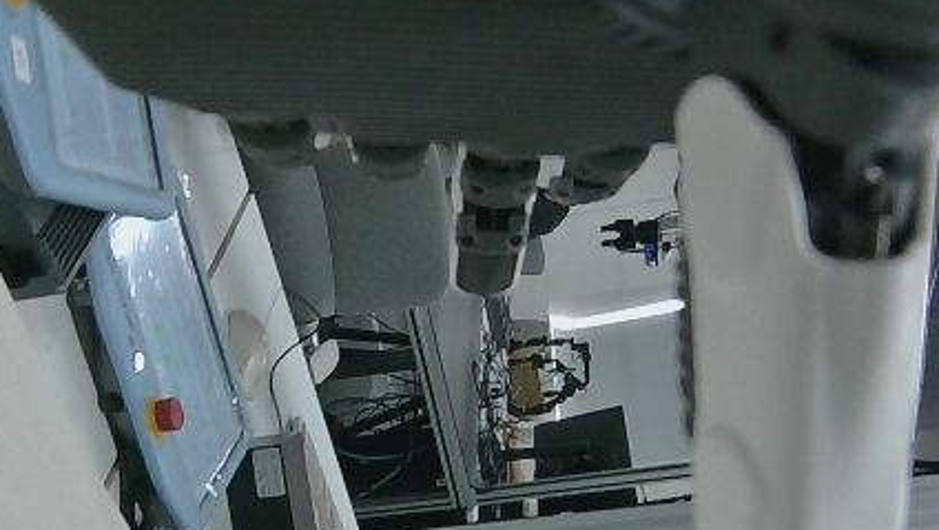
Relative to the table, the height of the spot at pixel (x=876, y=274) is 352 mm.
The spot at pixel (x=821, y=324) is 348 mm above the table.
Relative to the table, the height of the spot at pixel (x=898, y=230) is 354 mm.
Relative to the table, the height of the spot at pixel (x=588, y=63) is 330 mm.
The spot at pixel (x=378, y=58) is 311 mm above the table.
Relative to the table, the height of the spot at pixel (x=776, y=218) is 344 mm.
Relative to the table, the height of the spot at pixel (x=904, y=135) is 353 mm.
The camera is 329 mm above the table.
